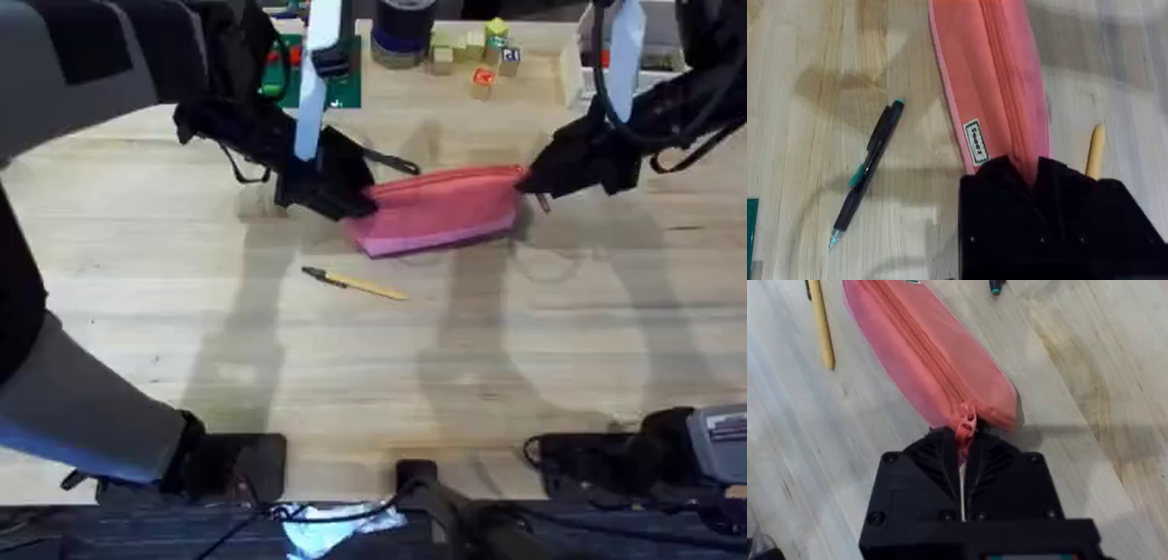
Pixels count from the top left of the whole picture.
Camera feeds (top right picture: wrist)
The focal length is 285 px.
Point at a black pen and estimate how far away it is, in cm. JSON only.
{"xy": [866, 174], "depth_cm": 26.1}
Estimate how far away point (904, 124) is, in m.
0.278
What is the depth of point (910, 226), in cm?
25.8
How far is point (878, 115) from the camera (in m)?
0.278
